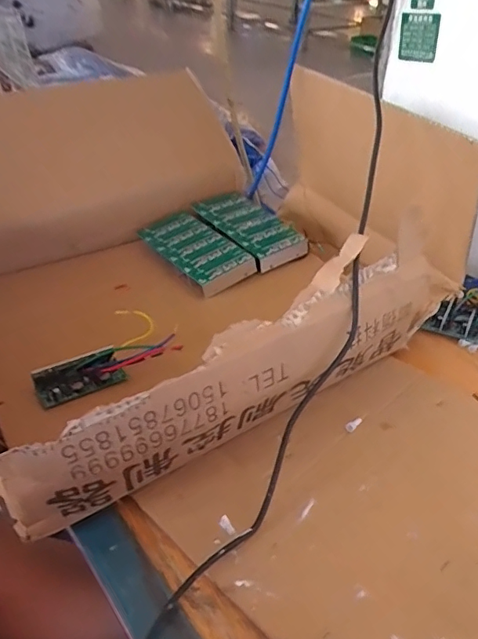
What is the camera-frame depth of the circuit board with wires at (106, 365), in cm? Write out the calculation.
Opposite edges: (36, 397), (181, 345)
Physical size parallel to the image plane ~ 15.4 cm
Size in pixels = sqrt((181 - 36)**2 + (397 - 345)**2) = 154 px
Focal length ~ 500 px
Distance = focal length * physical size / size in pixels = 500 * 15.4 / 154 = 50.0 cm
